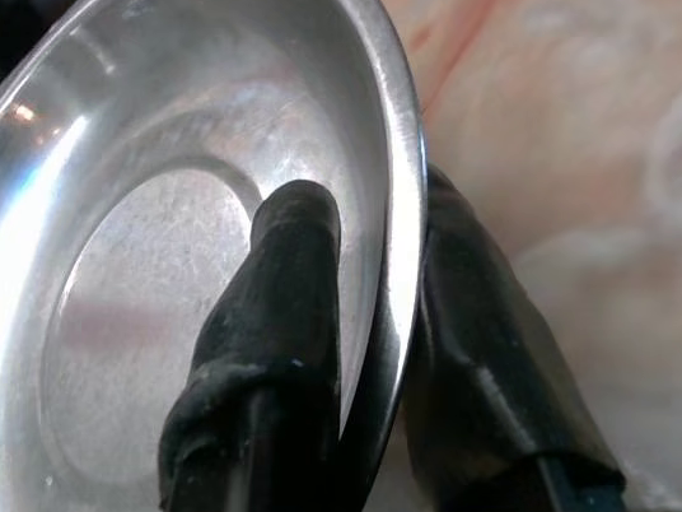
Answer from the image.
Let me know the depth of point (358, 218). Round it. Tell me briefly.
The depth is 11 cm.
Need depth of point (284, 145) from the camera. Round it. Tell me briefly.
Around 13 cm.
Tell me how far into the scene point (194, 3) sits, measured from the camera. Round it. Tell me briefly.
Roughly 15 cm from the viewpoint.
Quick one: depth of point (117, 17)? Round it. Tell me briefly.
Looks like 16 cm.
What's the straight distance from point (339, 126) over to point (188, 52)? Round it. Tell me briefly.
My estimate is 7 cm.
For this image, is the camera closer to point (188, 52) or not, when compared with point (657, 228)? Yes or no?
no
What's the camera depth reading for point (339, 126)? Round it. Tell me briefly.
Maybe 12 cm.
